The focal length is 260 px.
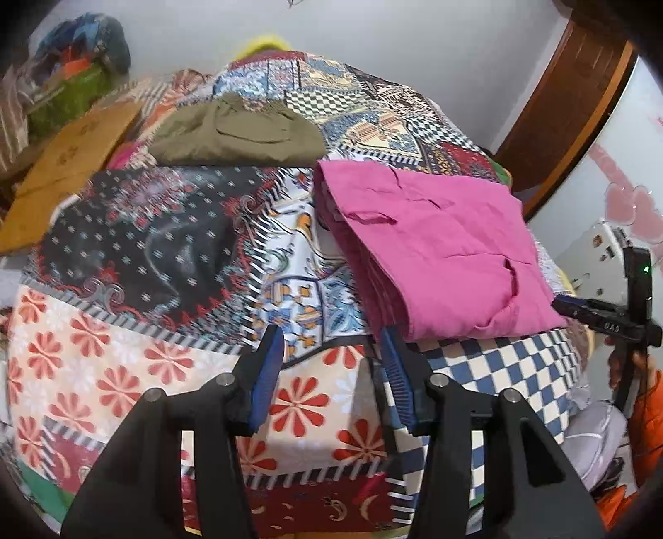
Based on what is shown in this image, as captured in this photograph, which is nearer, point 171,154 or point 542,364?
point 542,364

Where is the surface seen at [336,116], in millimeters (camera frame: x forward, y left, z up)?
(460, -7, 310)

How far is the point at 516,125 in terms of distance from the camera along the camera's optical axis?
156.4cm

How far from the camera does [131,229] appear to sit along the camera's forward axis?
167 millimetres

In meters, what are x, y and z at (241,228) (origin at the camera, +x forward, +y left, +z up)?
(0.233, 0.088, 0.038)

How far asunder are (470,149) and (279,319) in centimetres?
54.8

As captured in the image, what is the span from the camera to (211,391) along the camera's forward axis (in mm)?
67

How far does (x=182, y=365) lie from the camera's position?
6.03 inches

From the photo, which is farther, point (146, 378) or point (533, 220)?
point (533, 220)

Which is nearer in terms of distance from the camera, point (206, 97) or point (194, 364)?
point (194, 364)

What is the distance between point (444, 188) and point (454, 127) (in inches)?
19.33

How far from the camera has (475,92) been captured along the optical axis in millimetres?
1422

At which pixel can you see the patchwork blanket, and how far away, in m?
(137, 373), 0.131 m

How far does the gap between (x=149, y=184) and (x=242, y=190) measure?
0.340 ft

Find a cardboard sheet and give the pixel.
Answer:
(66, 165)

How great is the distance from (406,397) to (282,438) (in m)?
0.09

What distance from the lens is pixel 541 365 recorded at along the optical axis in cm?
13.3

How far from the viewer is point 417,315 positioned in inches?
5.07

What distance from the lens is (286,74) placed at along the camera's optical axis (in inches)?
20.17
